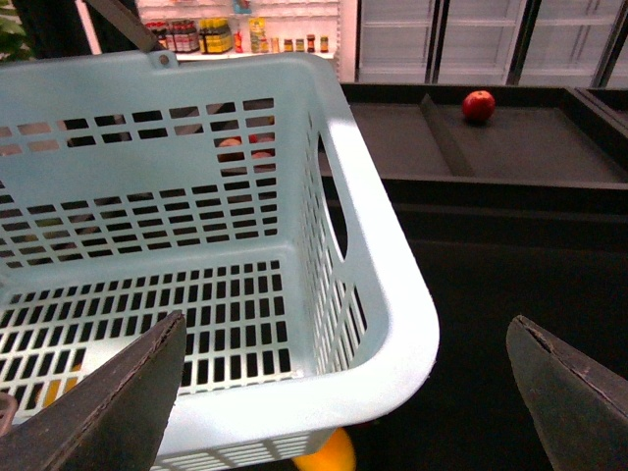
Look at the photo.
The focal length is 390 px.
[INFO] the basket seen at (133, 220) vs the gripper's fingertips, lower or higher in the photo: higher
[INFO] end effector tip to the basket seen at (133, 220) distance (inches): 13.0
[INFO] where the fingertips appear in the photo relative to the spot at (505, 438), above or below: above
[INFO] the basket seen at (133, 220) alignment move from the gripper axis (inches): 7.2 to the left, 4.0 down
